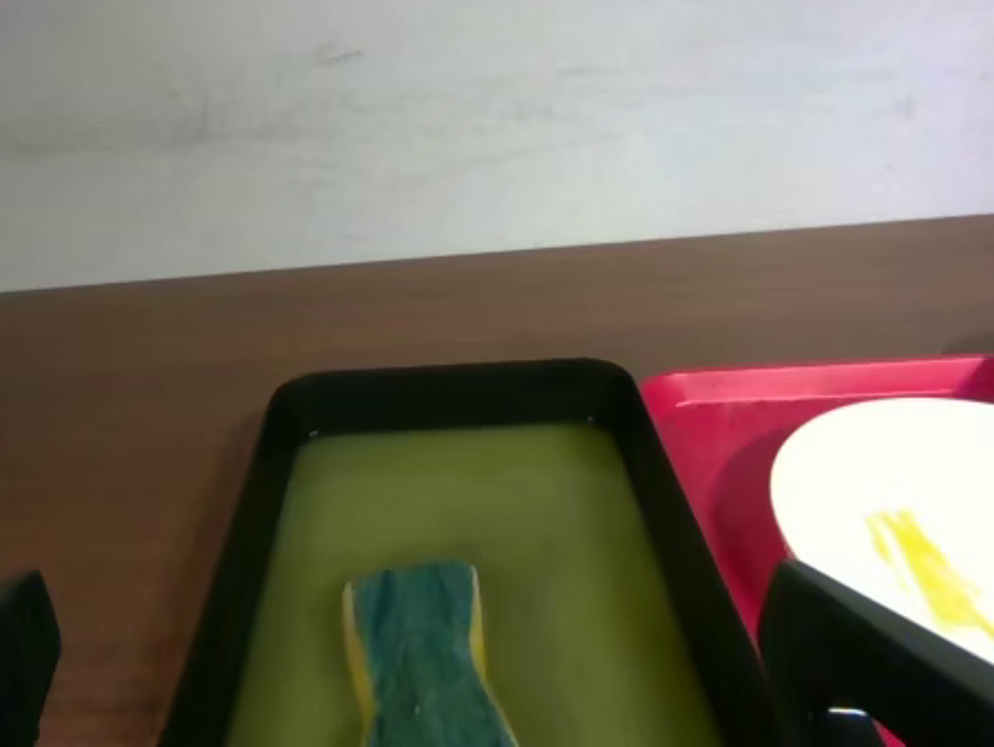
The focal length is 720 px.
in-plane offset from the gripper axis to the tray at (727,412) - 0.173 metres right, then 0.132 metres down
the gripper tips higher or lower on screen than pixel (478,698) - higher
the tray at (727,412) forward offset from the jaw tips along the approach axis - 0.269 metres
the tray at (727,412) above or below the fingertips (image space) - above
